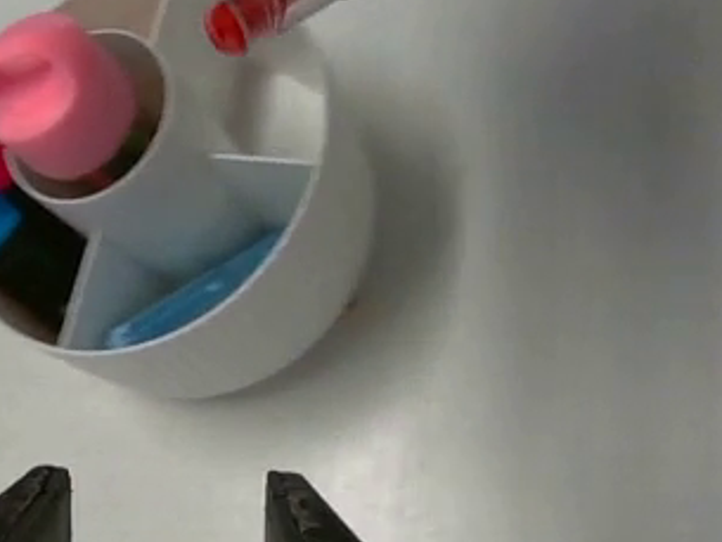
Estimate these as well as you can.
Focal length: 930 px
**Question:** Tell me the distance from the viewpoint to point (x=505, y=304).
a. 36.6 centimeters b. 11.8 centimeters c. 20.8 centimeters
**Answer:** a

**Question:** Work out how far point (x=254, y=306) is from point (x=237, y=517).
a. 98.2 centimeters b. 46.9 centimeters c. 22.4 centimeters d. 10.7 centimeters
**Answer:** d

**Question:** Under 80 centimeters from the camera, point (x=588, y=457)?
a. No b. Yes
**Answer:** b

